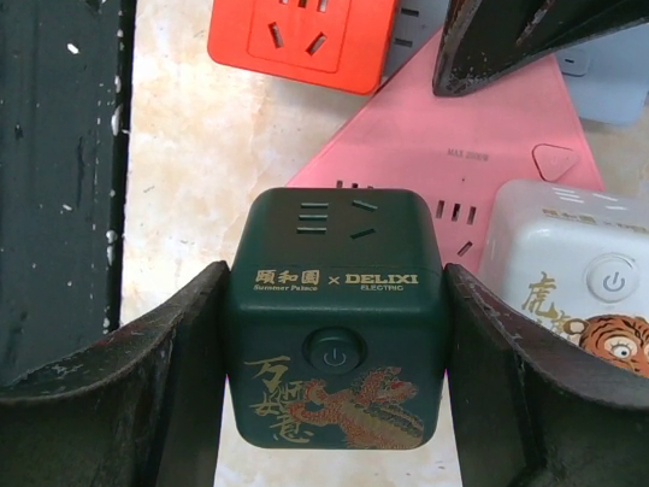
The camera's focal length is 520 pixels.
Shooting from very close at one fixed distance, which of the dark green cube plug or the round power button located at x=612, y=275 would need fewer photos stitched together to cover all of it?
the round power button
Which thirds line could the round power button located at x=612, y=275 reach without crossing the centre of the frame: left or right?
right
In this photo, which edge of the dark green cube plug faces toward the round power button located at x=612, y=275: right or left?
right
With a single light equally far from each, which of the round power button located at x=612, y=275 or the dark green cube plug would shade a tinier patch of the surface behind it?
the round power button
